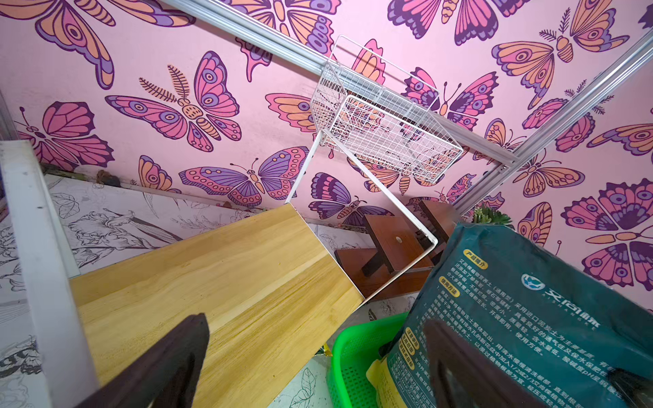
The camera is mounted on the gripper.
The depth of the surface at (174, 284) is 251 millimetres.
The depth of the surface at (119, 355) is 196 millimetres.
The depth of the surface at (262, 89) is 455 millimetres.
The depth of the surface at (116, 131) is 465 millimetres.
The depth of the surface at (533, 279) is 242 millimetres.
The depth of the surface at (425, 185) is 745 millimetres.
